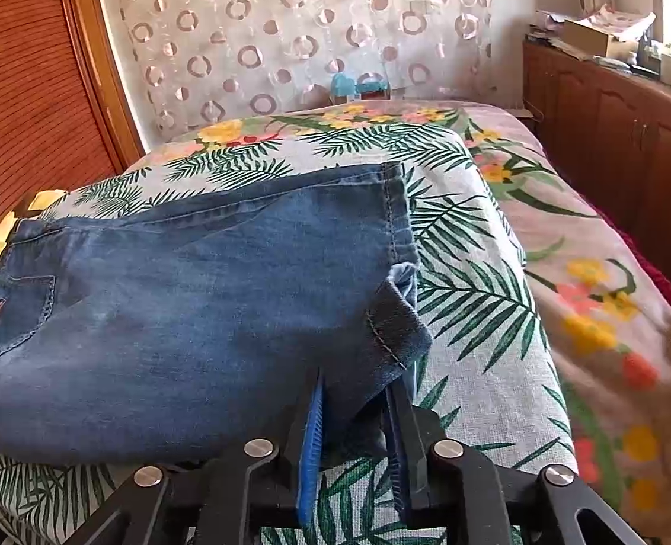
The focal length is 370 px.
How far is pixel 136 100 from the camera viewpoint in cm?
207.8

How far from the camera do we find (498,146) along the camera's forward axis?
1001mm

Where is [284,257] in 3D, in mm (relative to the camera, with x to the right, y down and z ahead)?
(-32, -10, 235)

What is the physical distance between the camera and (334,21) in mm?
1781

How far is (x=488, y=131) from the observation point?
1.11 m

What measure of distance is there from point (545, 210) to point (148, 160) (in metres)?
1.31

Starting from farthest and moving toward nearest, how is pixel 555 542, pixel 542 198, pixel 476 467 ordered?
pixel 542 198
pixel 476 467
pixel 555 542

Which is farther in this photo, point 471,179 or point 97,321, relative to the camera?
point 471,179

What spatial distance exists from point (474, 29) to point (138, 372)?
2.21 m

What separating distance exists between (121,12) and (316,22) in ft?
4.12

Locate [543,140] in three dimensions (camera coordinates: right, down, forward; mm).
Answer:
(1087, -713, 1692)

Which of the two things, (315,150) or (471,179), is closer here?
(471,179)

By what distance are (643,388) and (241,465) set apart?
494 mm

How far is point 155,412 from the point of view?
0.15 meters

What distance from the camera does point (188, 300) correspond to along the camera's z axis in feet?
0.71

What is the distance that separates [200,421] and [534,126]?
216.0 cm

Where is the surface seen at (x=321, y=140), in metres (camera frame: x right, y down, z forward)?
(-0.018, -0.168, 0.459)

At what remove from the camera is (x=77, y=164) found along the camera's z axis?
1138 mm

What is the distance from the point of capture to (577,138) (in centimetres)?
136.5

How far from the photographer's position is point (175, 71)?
77.51 inches

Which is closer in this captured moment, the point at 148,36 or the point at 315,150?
the point at 315,150

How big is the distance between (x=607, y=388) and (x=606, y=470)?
0.369 ft

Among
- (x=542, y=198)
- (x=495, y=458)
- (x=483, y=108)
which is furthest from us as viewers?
(x=483, y=108)
